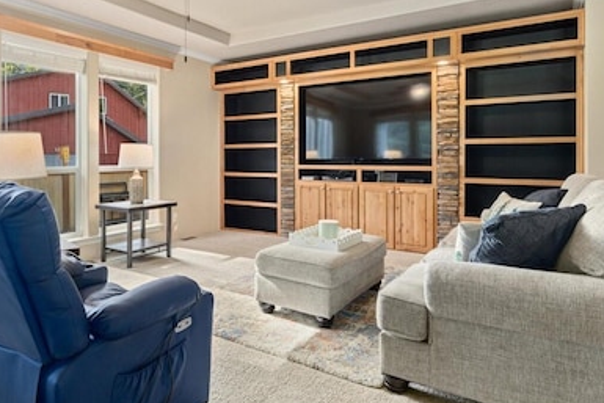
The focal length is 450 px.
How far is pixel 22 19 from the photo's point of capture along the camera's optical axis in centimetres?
350

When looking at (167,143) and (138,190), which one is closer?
(138,190)

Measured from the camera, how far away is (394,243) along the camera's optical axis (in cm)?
516

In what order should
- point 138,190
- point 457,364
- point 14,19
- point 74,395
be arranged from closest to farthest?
point 74,395 < point 457,364 < point 14,19 < point 138,190

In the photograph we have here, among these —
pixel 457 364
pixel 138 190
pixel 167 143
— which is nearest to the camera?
pixel 457 364

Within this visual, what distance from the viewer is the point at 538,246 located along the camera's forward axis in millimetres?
2064

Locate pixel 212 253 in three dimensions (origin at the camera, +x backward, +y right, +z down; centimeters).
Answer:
(-479, -98, 54)

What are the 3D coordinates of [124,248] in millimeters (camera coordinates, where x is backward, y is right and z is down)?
(-4507, -1843, 481)

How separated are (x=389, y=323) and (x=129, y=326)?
3.87 ft

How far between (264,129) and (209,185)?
1.09 meters

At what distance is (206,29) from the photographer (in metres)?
4.89

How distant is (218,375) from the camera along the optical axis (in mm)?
2268

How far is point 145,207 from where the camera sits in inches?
164

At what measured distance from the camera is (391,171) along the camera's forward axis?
5194mm

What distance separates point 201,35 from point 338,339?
3.70 m

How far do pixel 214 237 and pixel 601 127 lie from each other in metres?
4.09

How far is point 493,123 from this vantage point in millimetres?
4864

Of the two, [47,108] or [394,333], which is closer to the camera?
[394,333]

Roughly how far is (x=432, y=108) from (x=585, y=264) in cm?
312

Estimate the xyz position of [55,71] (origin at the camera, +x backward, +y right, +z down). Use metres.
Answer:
(-3.95, -2.38, -1.25)

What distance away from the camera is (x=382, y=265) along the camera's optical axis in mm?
3587

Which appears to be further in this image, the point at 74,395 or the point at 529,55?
the point at 529,55

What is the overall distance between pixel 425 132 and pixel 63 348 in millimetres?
4352
